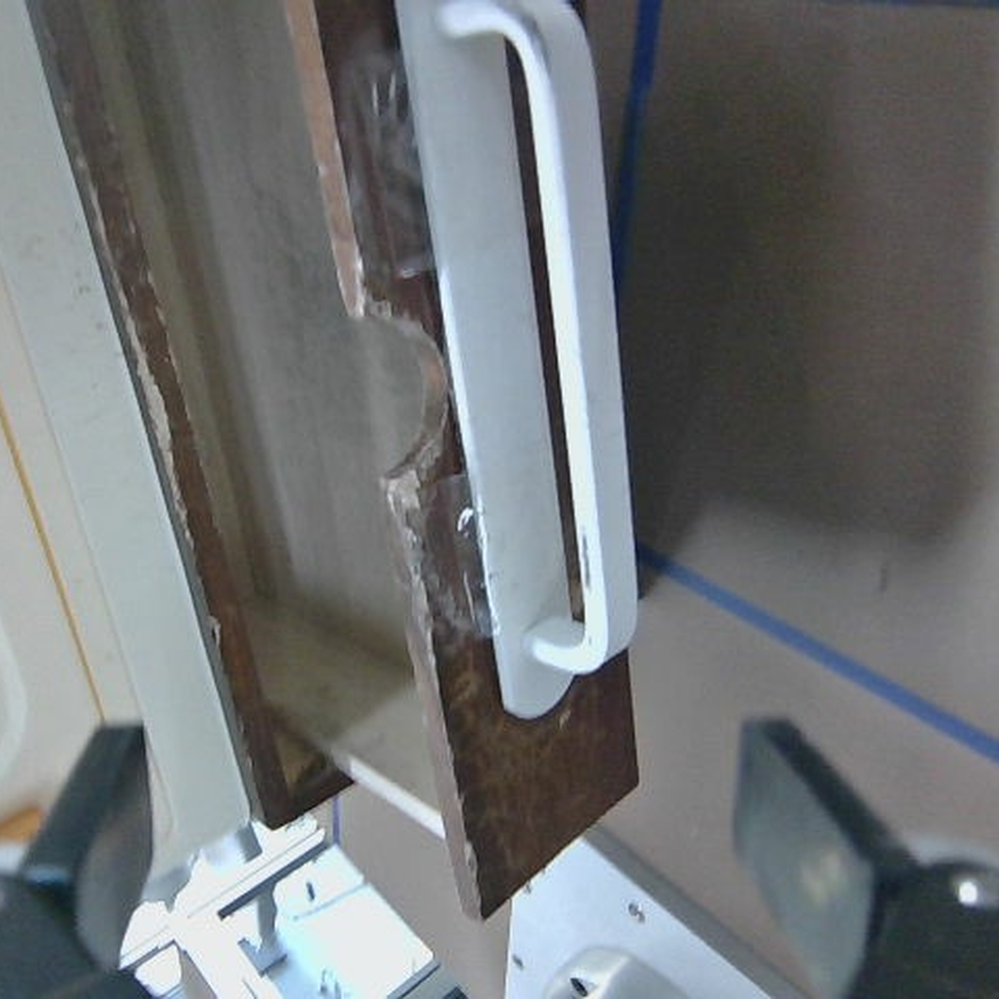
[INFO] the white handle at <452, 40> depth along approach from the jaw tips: 0.071 meters
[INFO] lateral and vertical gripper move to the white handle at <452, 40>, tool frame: right by 0.004 meters / up by 0.122 meters
